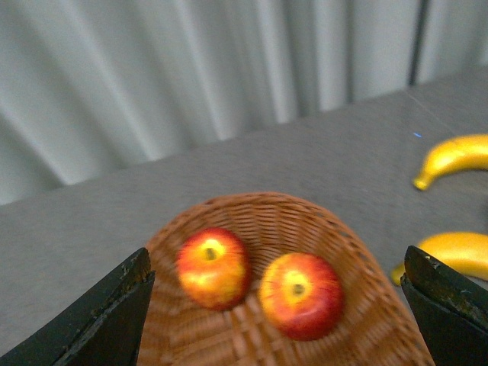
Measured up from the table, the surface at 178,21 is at 20 cm.
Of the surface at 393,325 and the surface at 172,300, the surface at 172,300 is lower.
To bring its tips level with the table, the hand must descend 22 cm.
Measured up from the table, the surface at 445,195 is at 0 cm.
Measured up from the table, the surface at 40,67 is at 20 cm.
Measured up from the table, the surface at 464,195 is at 0 cm.
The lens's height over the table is 30 cm.
